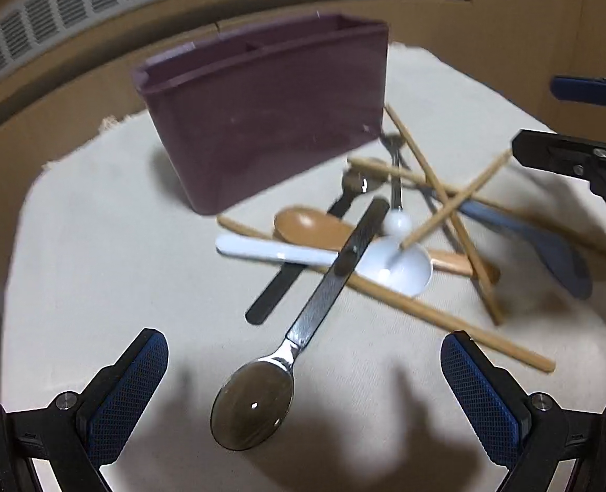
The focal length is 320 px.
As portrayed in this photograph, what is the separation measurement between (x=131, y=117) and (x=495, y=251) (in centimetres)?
40.8

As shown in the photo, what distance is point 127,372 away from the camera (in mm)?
82

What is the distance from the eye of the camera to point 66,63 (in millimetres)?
249

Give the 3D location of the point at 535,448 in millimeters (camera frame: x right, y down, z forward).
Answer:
(53, 47, 48)

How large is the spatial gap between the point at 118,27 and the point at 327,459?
16.56 inches

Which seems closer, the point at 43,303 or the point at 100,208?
the point at 43,303

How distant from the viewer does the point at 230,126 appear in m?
0.19

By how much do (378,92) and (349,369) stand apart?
210mm

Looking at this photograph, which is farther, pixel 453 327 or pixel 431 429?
pixel 453 327

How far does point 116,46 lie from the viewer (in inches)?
10.68

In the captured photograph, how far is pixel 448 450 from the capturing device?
0.12 m

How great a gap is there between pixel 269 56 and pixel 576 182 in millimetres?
295

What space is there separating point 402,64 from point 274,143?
0.29 meters

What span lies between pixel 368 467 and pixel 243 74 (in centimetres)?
22.1

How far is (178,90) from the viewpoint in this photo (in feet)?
0.51

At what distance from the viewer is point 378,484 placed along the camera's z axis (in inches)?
4.63

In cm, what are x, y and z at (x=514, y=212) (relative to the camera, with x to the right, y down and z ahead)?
(16.0, -2.4, 20.6)

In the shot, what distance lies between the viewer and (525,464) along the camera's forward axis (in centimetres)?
4.5

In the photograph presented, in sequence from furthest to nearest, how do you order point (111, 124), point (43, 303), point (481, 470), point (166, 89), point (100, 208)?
point (111, 124)
point (100, 208)
point (43, 303)
point (166, 89)
point (481, 470)

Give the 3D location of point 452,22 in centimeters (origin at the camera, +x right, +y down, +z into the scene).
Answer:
(25.7, -38.1, 41.3)

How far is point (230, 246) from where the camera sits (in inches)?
8.06

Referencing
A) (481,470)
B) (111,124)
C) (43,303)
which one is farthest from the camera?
(111,124)

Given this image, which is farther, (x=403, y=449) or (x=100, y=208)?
(x=100, y=208)
